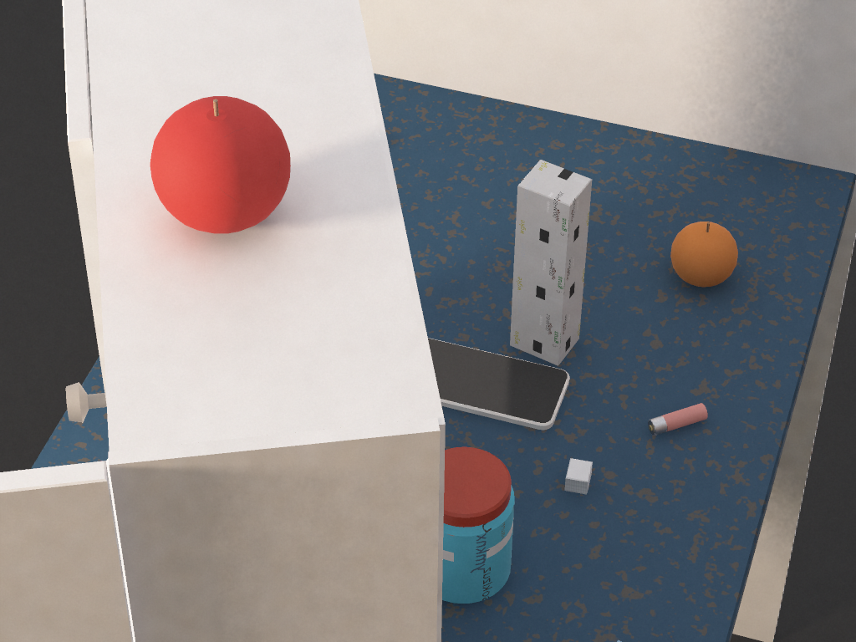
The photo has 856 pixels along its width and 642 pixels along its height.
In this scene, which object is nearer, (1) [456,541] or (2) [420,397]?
(2) [420,397]

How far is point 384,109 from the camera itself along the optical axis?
6.861ft

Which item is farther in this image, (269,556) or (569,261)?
(569,261)

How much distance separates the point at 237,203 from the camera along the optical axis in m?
1.158

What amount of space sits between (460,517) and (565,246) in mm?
278

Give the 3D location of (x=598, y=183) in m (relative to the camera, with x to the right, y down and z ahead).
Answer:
(0.163, -0.131, 2.014)

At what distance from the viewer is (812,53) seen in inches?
76.71

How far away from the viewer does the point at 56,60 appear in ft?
10.978

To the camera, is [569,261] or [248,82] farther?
[569,261]

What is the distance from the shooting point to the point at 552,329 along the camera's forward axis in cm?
181.6

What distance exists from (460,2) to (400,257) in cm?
89.2

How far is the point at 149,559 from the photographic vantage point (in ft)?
3.717

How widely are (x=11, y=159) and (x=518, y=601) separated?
1.731m

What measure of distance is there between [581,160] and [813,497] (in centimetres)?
85.1

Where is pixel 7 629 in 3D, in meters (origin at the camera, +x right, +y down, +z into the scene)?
(-0.227, 0.166, 1.141)

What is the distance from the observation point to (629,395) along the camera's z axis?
5.966ft

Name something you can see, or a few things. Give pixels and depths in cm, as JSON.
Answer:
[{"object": "battery", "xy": [677, 419], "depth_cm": 178.2}, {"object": "box", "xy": [549, 261], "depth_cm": 176.4}]

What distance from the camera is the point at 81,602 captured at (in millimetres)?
1135
